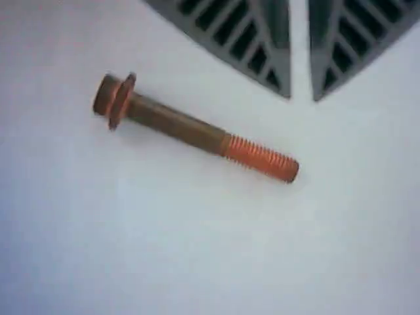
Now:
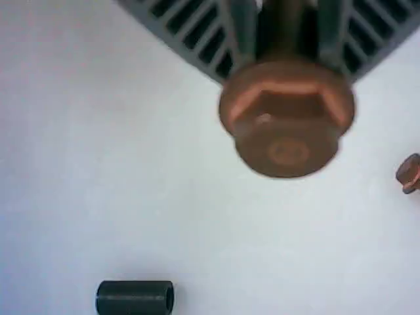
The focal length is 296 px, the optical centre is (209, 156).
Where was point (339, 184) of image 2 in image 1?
out of view
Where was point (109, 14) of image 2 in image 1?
out of view
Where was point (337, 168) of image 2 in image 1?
out of view
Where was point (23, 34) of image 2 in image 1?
out of view
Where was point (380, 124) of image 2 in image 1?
out of view
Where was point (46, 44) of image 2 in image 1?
out of view
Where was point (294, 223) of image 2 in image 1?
out of view
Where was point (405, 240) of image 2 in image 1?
out of view
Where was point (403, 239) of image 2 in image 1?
out of view
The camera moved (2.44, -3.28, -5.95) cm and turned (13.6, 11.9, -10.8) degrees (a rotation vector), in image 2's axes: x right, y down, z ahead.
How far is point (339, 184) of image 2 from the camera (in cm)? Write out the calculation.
In image 1: out of view, so can't triangulate
Depth ≈ 32.0 cm
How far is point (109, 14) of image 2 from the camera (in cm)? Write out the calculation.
In image 1: out of view, so can't triangulate
Depth ≈ 33.4 cm
